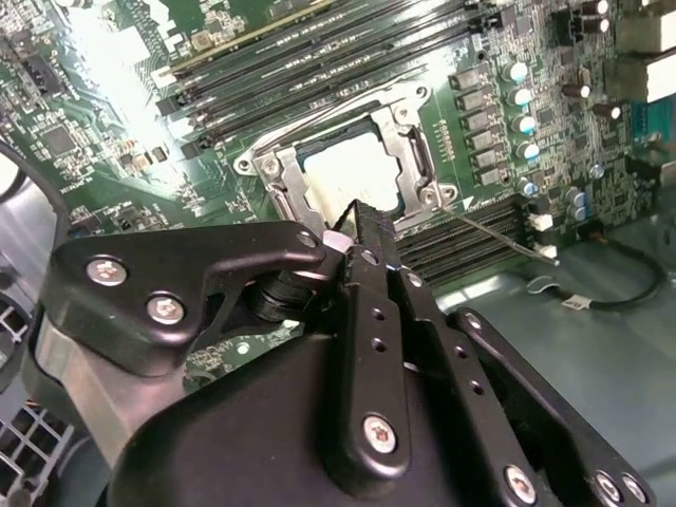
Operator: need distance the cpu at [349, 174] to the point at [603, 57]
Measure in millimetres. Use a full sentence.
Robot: A straight line from the cpu at [349, 174] to the point at [603, 57] would be 139 millimeters long.
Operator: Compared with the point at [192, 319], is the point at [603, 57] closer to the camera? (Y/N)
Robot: N
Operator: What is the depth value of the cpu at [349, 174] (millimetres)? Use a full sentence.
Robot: The z-distance from the camera to the cpu at [349, 174] is 211 millimeters.
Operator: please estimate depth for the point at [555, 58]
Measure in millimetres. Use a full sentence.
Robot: The z-distance from the camera to the point at [555, 58] is 203 millimeters.
